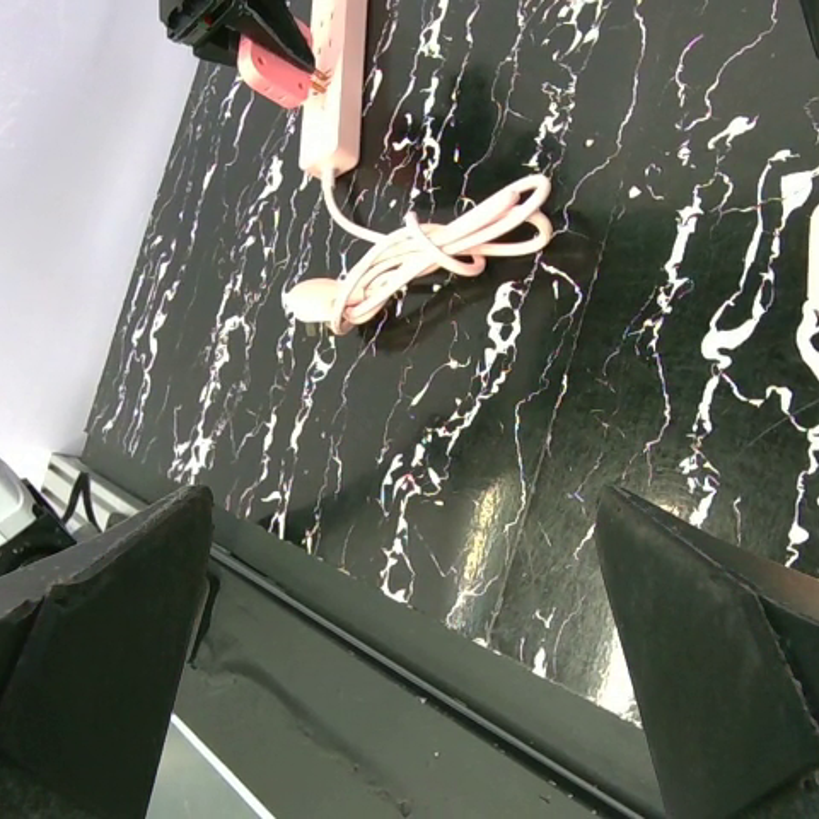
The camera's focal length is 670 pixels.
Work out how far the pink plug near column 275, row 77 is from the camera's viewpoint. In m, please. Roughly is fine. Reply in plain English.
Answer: Looking through the camera, the pink plug near column 275, row 77 is about 0.49 m away.
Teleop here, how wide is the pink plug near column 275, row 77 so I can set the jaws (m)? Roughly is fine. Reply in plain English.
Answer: The real width of the pink plug near column 275, row 77 is roughly 0.03 m.
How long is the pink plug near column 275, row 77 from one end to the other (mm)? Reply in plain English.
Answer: A ruler laid along the pink plug near column 275, row 77 would read about 55 mm.
